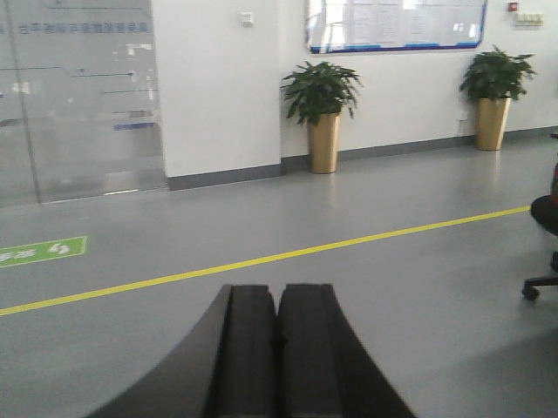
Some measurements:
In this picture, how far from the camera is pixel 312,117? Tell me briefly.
Estimated at 3.95 m.

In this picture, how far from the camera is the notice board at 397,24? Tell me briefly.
Estimated at 3.93 m.

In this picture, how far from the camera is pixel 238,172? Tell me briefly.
Estimated at 3.96 m.

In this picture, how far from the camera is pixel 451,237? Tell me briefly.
Estimated at 2.53 m.

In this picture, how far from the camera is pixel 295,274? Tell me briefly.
Estimated at 2.17 m.

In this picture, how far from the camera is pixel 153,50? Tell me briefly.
Estimated at 3.48 m.

